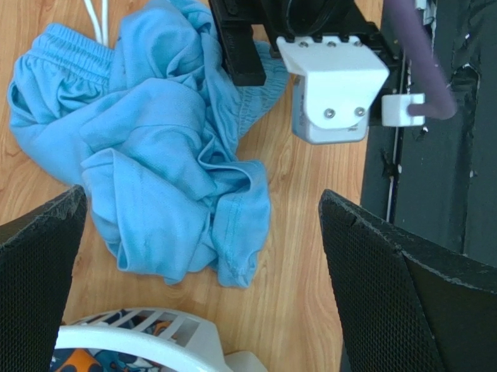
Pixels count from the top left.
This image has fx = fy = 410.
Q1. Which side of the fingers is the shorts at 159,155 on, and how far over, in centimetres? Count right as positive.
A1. -3.7

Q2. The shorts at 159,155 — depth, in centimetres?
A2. 33.4

